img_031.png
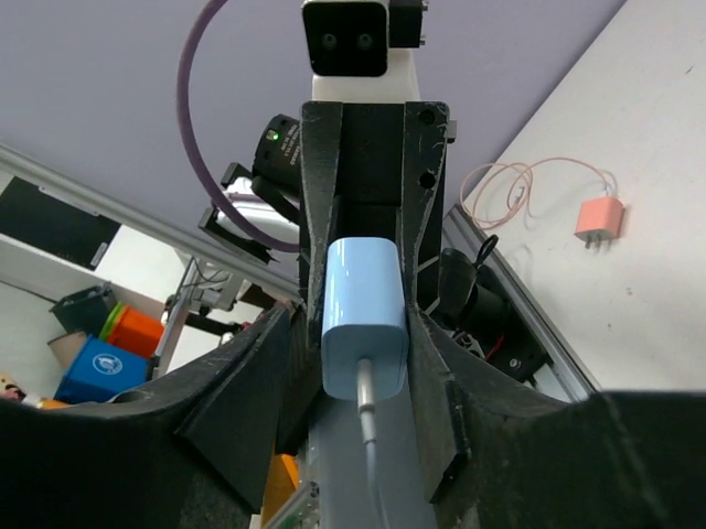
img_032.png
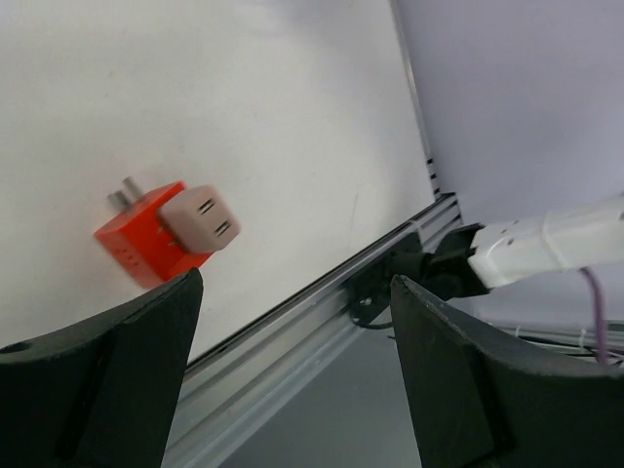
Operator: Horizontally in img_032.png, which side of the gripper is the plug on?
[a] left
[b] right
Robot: [a]
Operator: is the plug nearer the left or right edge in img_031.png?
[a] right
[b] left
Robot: [a]
